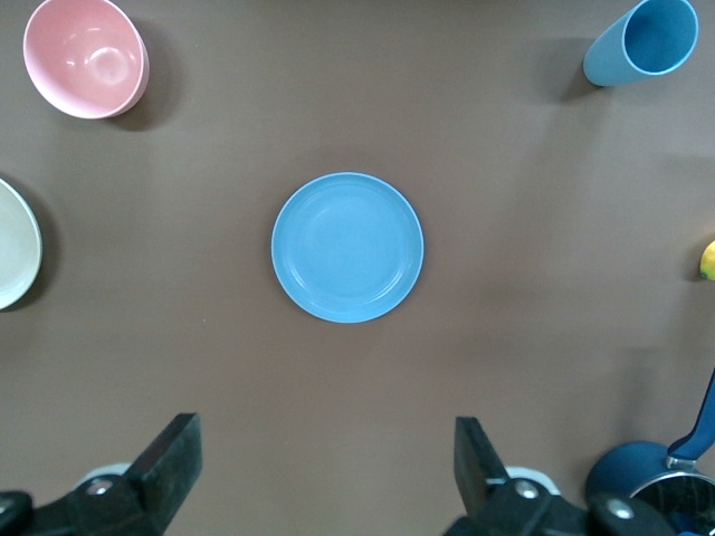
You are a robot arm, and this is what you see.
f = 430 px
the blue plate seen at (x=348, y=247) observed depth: 58.5 cm
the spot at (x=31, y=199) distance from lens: 57.4 cm
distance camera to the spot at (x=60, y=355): 61.5 cm
